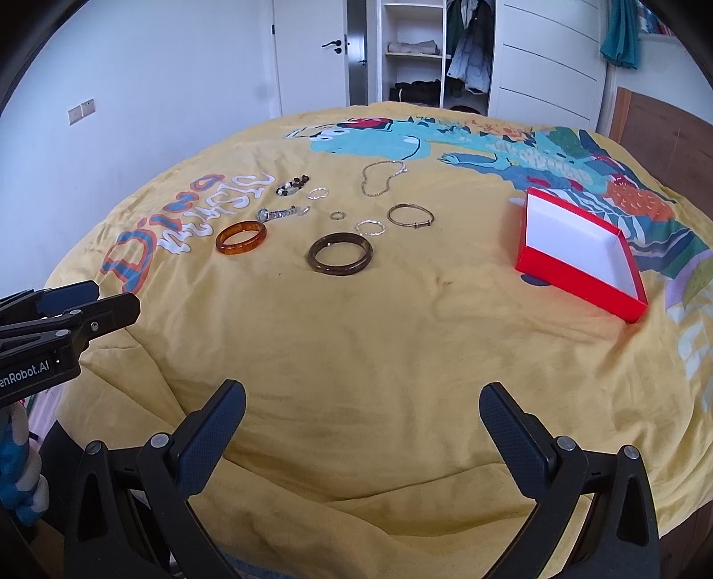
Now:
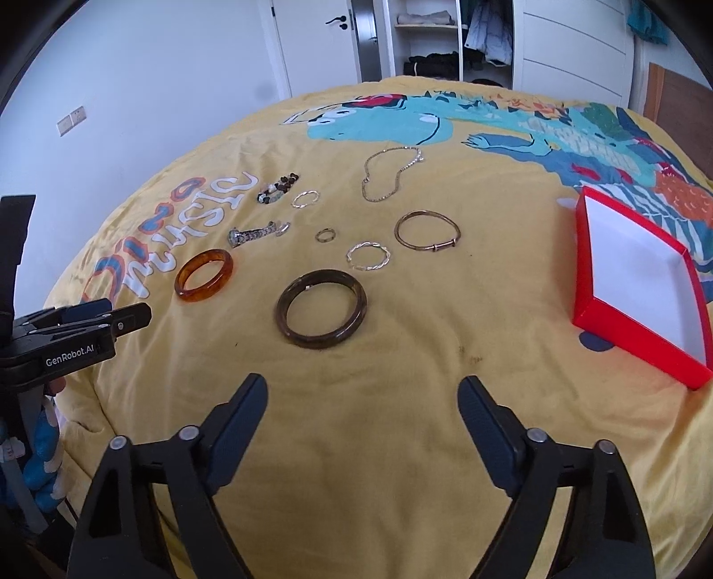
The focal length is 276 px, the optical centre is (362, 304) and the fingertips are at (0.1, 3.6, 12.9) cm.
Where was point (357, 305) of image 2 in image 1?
[366, 251]
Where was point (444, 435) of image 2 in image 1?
[429, 322]
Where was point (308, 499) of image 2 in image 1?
[340, 363]
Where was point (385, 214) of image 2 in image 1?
[380, 205]
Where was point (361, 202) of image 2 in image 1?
[362, 196]
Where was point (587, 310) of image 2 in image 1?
[523, 256]
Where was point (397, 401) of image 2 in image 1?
[396, 305]
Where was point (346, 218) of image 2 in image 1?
[352, 206]
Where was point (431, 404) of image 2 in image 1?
[419, 307]
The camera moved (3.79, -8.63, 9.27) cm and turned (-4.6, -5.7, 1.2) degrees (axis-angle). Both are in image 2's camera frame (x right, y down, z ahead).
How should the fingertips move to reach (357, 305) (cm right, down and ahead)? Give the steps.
In image 1: (366, 251)
Lens distortion: small
Without the rotation = (366, 251) rotated by (4.6, 5.7, -1.2) degrees = (393, 227)
Shift in y = 227 - 305 = -78 px
Pixels from centre = 227 - 304 = -77 px
Depth = (focal length × move down - pixels from centre × move ahead) / shift = (276 × (-8.63) - (-77) × 9.27) / (-78) = (-2381.88 - (-713.79)) / (-78) = -1668.09 / (-78) = 21.4 cm
Right of the camera = (x - centre x) × depth / focal length = (357 - 362) × 21.4 / 276 = -0.4 cm
Down from the camera = (y - centre y) × depth / focal length = (305 - 304) × 21.4 / 276 = 0.1 cm
From the fingertips = (right, down, depth) - fingertips = (-0.4, 0.1, 21.4) - (0.1, 3.6, 12.9) = (-0.5, -3.5, 8.5) cm
Is that point where the fingertips would close? no
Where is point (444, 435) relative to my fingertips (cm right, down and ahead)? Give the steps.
In image 1: (429, 322)
Lens distortion: too large to triangulate
Depth ≈ 15.1 cm
Right of the camera ≈ 5.0 cm
Down from the camera ≈ 8.1 cm
From the fingertips = (right, down, depth) - fingertips = (5.0, 8.1, 15.1) - (0.1, 3.6, 12.9) = (4.9, 4.5, 2.2) cm
Is that point where the fingertips would close? no
